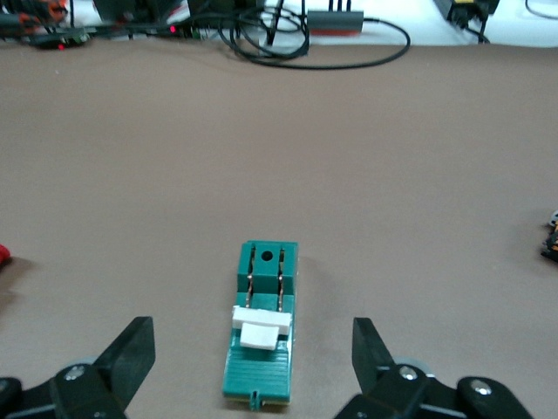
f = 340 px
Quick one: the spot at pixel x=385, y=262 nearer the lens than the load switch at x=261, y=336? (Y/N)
N

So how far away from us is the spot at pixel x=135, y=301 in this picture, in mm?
280 mm

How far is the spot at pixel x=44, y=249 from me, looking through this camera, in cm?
32 cm

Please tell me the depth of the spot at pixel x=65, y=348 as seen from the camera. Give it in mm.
258 mm

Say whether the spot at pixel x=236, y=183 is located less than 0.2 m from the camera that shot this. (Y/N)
N

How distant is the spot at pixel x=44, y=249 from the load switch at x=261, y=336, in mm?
239 mm

